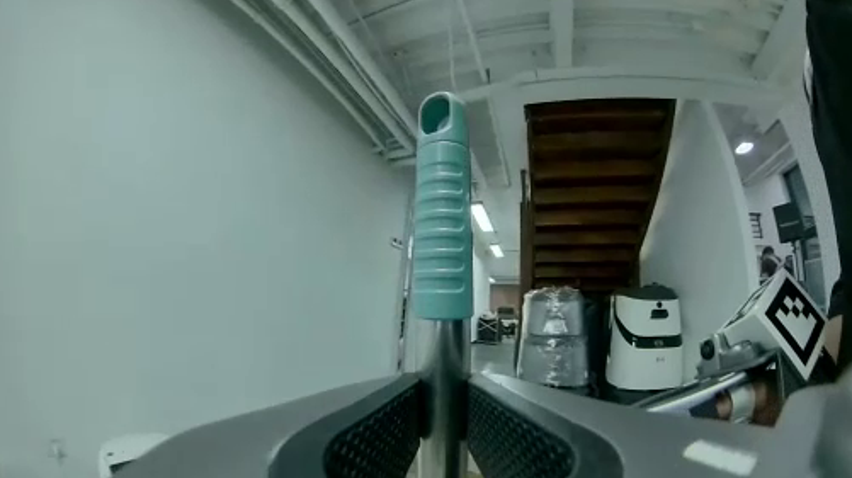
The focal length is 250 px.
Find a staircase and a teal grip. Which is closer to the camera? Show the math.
Staircase: pixel (592, 182), depth ≈ 214.1 cm
Teal grip: pixel (441, 228), depth ≈ 9.7 cm
Comparison: 9.7 < 214.1
Answer: teal grip
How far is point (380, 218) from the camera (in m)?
2.29
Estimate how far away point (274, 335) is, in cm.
123.6
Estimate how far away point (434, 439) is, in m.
0.09
